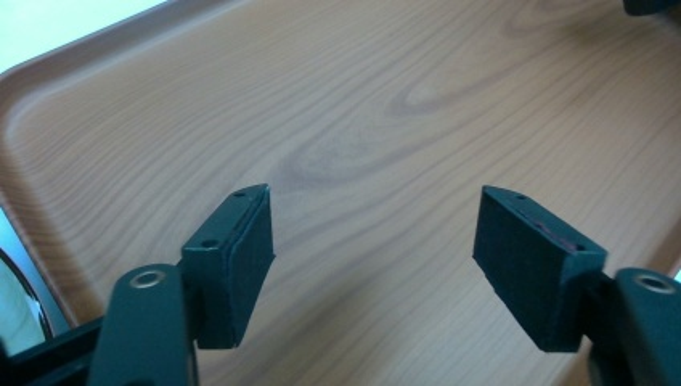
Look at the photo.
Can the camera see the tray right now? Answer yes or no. Yes
